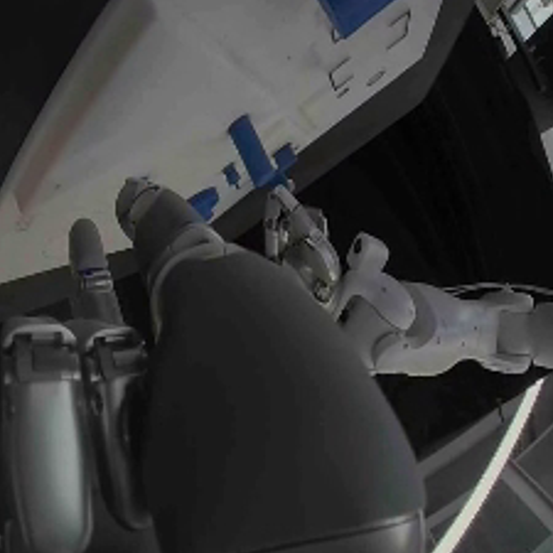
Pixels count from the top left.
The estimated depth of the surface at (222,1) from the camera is 11.4 cm.
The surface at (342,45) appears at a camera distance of 19.1 cm.
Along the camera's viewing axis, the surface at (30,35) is 7.2 cm out.
